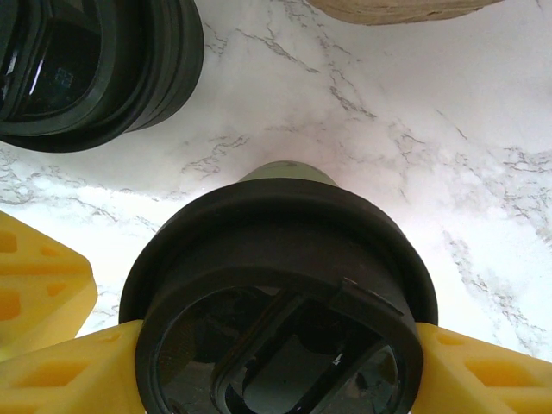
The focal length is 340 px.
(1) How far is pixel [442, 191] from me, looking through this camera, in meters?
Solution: It's roughly 0.200 meters from the lens.
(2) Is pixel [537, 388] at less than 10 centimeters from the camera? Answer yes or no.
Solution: Yes.
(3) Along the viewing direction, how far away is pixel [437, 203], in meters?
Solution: Approximately 0.203 meters.
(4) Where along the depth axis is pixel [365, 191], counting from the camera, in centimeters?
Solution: I'd say 20.0 centimeters.
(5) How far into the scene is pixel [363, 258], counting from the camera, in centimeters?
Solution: Roughly 7.7 centimeters from the viewpoint.
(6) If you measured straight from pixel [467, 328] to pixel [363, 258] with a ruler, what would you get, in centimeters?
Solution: Just about 20.4 centimeters.
